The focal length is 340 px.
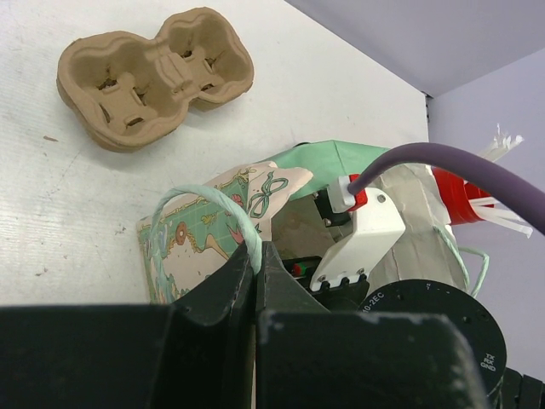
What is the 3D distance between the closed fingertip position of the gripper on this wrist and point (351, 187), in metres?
0.07

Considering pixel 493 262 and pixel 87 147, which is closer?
pixel 87 147

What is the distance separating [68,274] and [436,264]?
1.060 ft

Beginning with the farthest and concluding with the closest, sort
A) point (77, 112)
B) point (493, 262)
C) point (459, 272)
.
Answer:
point (493, 262) → point (77, 112) → point (459, 272)

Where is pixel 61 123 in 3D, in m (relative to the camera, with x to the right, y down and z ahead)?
(-0.213, -0.087, 0.337)

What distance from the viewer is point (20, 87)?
321 millimetres

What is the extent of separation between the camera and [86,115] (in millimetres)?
289

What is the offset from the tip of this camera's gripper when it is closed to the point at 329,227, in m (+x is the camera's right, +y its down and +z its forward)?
(0.043, -0.005, 0.067)

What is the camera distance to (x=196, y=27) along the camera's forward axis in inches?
14.81

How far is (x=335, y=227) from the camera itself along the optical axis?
0.22 metres

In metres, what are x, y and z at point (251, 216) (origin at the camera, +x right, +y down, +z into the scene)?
(-0.008, 0.004, 0.147)

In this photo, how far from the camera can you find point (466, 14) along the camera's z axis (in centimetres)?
60.6

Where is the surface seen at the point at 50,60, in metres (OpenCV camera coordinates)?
(-0.227, -0.153, 0.341)

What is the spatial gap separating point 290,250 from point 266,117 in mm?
281

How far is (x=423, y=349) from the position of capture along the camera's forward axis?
0.03 m

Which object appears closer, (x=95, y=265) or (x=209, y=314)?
(x=209, y=314)

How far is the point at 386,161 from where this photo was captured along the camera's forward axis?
134 mm

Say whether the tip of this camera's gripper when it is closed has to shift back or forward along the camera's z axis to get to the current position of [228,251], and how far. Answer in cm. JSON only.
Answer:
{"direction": "forward", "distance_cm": 2.5}

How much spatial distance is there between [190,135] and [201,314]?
37.6cm

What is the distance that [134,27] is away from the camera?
0.40 metres

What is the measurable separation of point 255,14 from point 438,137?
539mm

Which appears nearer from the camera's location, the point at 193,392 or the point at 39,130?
the point at 193,392

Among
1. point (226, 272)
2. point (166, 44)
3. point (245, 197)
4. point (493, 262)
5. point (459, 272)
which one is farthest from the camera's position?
point (493, 262)

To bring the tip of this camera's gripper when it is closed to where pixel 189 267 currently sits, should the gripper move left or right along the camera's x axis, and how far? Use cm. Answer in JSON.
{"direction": "left", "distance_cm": 4.5}

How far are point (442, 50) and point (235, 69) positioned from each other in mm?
518

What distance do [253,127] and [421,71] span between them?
1.649 feet

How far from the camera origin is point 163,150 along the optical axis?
0.40 m
